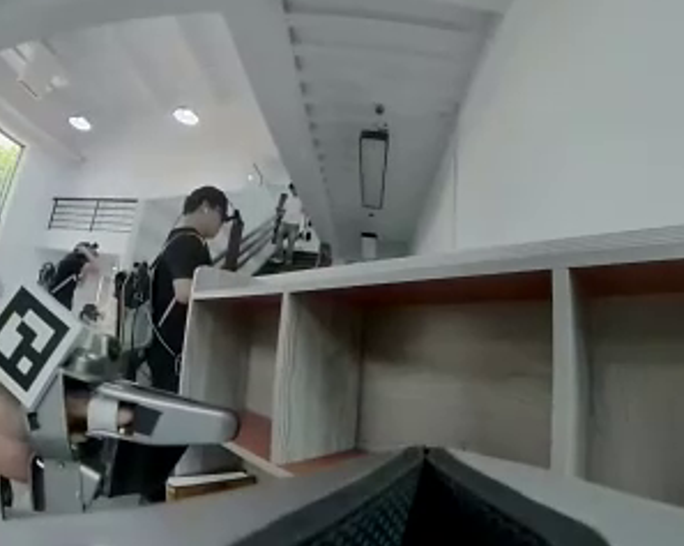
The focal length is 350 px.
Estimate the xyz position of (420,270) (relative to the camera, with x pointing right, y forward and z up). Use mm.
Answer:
(65, 286, 2)

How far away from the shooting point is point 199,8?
1.461 meters

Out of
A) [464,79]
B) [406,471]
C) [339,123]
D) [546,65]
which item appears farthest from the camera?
[339,123]

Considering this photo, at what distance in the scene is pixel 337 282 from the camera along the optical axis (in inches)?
14.07

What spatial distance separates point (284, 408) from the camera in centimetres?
39.2

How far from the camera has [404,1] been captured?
1481mm

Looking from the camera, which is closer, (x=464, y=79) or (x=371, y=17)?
(x=371, y=17)

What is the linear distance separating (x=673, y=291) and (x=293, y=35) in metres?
2.206

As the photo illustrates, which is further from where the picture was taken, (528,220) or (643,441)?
(528,220)

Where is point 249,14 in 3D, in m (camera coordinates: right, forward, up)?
(-0.503, 1.516, 1.245)

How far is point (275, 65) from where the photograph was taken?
74.72 inches

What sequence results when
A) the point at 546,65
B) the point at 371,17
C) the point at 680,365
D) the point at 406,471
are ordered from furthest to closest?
the point at 371,17 → the point at 546,65 → the point at 680,365 → the point at 406,471

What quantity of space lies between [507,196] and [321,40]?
148.3 centimetres

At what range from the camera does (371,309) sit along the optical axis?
49.1 cm

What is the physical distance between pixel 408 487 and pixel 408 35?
2.133 m

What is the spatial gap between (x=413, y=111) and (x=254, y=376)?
7.247 ft

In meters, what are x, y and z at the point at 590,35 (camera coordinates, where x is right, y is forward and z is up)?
(0.552, 0.591, 0.578)

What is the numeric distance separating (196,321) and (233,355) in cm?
10.0

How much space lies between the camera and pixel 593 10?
0.572 meters

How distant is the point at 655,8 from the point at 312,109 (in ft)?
7.688

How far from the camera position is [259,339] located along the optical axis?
68.9 cm

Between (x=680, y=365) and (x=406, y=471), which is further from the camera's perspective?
(x=680, y=365)

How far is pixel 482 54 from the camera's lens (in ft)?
5.341
